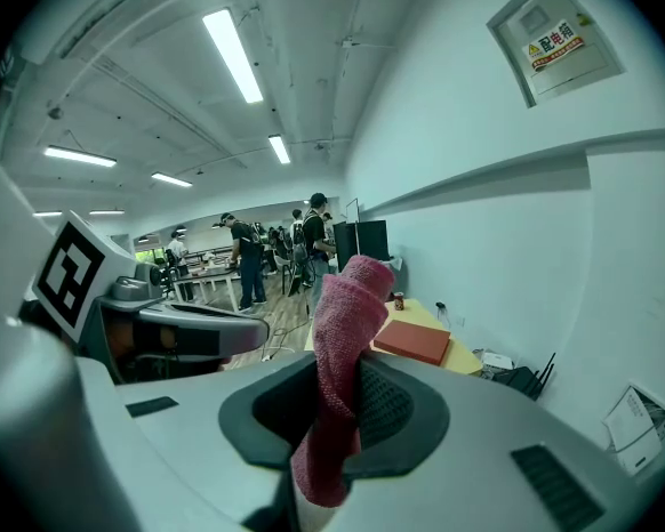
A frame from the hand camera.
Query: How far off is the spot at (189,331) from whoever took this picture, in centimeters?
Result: 10.7 cm
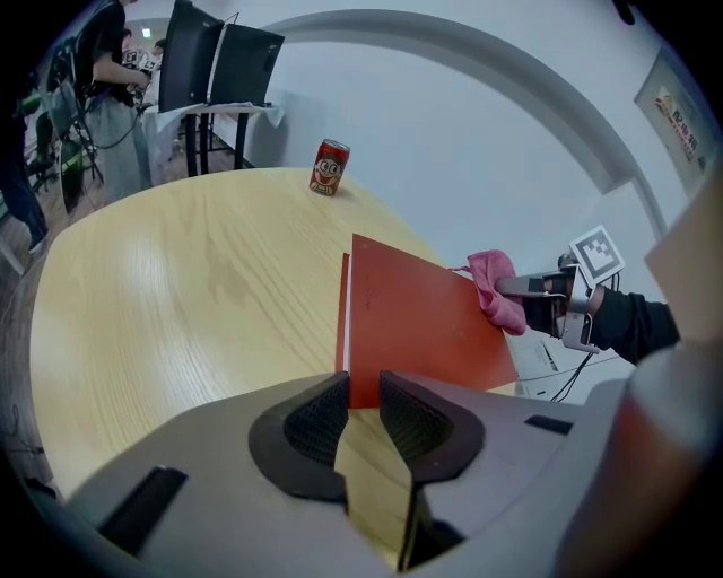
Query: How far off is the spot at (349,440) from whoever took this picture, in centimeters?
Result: 9.9 cm
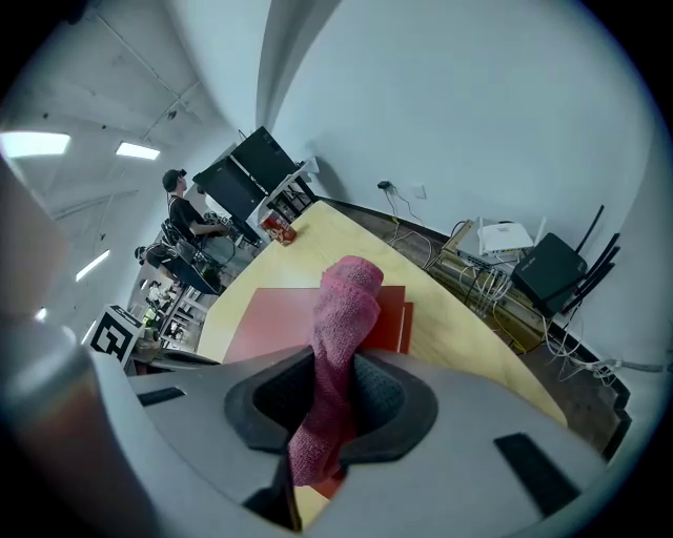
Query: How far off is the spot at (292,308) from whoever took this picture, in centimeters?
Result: 19.2 cm
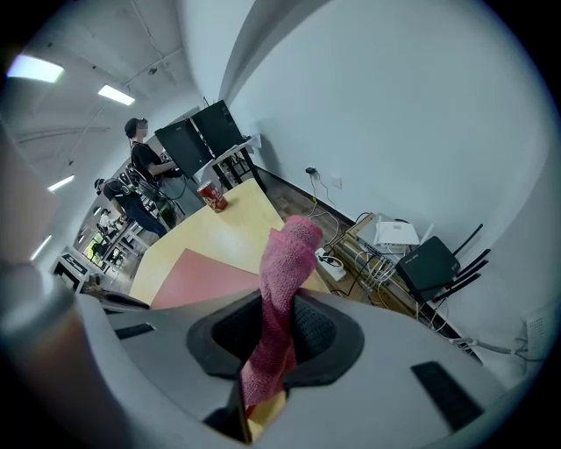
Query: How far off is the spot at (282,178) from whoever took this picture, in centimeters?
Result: 177.7 cm
